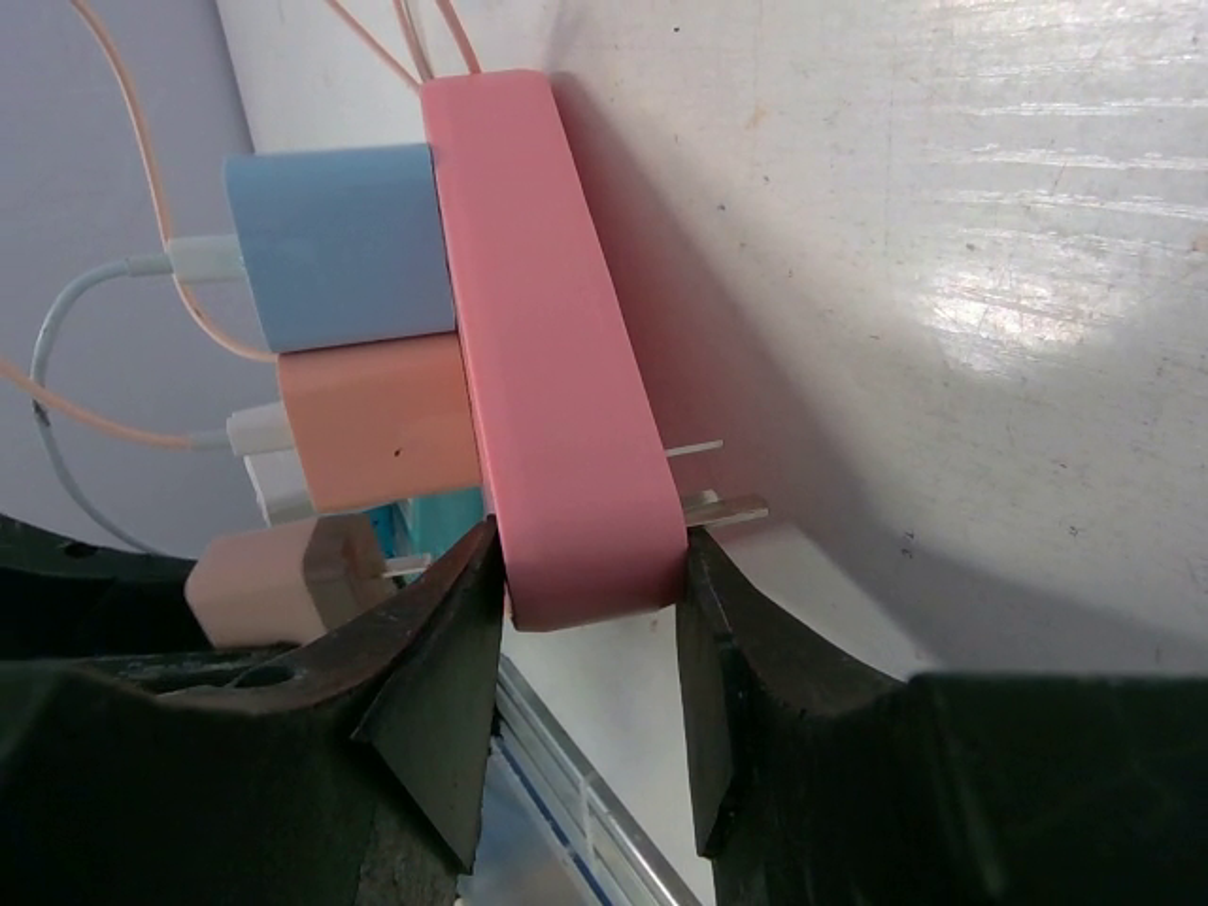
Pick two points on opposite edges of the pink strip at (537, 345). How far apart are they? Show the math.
Real size ≈ 3.0 cm
Endpoints: (464, 361), (623, 327)
Apparent size = √((623 − 464)² + (361 − 327)²) = 163 px
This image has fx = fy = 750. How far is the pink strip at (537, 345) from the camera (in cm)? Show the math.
Distance = focal length × real size / apparent size = 750 × 3.0 / 163 = 13.8 cm
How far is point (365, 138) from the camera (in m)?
0.330
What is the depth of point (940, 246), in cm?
10.7
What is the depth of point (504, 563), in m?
0.133
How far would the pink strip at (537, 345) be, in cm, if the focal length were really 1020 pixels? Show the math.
Distance = focal length × real size / apparent size = 1020 × 3.0 / 163 = 18.8 cm
